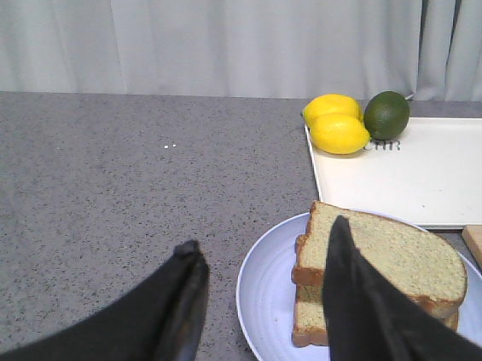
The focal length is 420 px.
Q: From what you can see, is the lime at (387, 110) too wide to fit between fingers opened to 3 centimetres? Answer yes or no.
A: yes
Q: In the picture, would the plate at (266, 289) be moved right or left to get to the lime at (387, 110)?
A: right
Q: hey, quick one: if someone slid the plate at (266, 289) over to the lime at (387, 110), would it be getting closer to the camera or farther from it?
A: farther
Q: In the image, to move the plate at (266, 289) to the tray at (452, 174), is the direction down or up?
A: up
